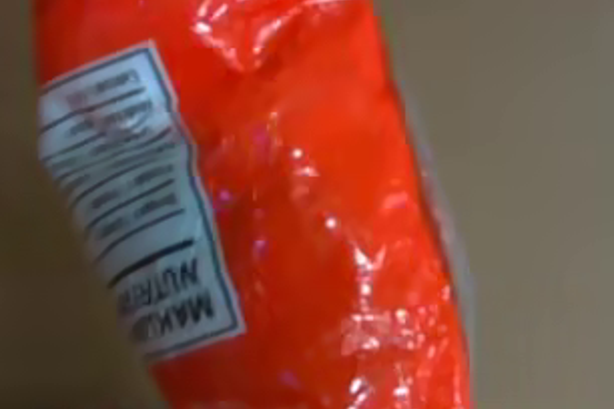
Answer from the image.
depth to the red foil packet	6.2 cm.
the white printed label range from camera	6.4 cm.
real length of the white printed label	3.0 cm.
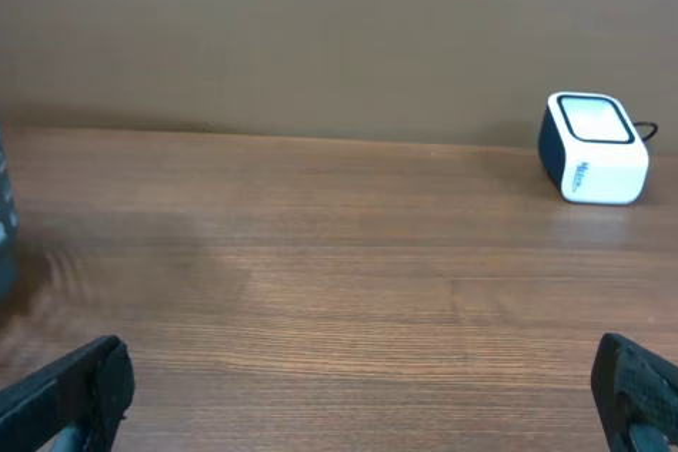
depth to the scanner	48.0 cm.
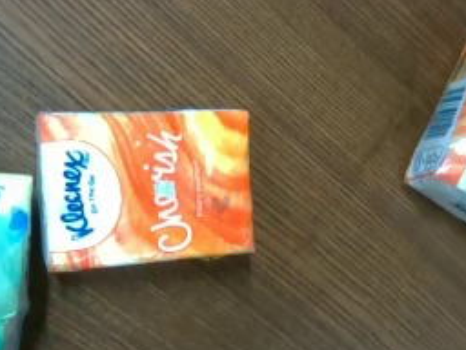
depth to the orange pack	19.7 cm.
